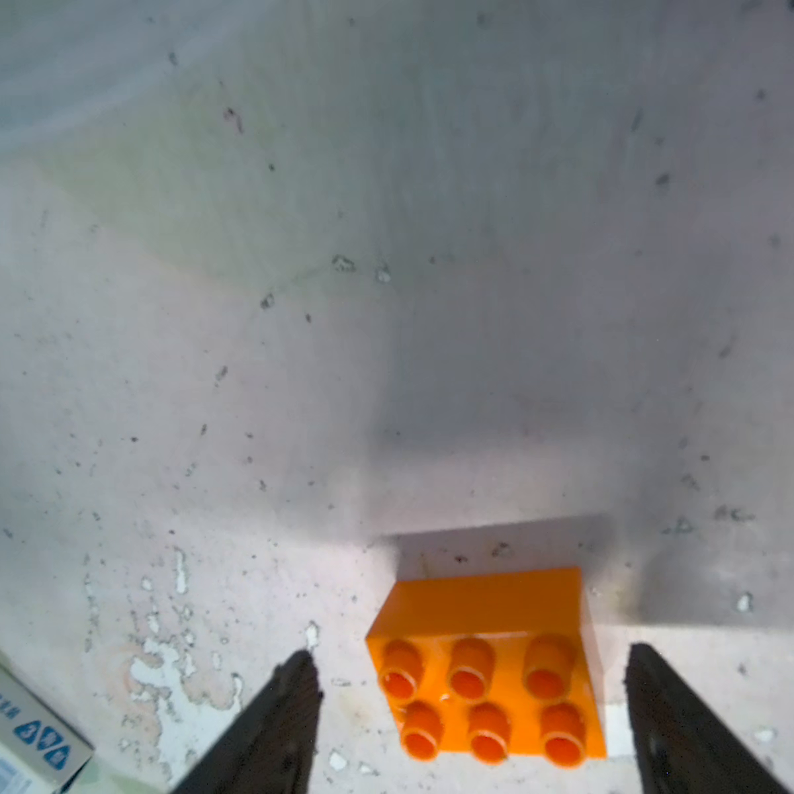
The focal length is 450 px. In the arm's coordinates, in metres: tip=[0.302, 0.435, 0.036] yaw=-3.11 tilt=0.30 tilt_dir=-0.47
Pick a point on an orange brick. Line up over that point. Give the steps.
Orange brick: at (487, 688)
Going straight down, the gripper lands at: (464, 665)
Error right in the image ≈ 0.006 m
Error up in the image ≈ 0.003 m
Image right, in the arm's axes = (cos(yaw), sin(yaw)) = (cos(-3.11), sin(-3.11)) = (-1.000, -0.032)
Image up, in the arm's axes = (-sin(yaw), cos(yaw)) = (0.032, -1.000)
Move = error right × image right + error up × image up = 0.006 × (-1.000, -0.032) + 0.003 × (0.032, -1.000) = (-0.006, -0.003) m
Goal = tip + move = (0.302, 0.435) + (-0.006, -0.003) = (0.296, 0.432) m
Distance to move = √((-0.006)² + (-0.003)²) = 0.007 m
Lined up already (within 0.02 m)? 0.007 < 0.02, so yes
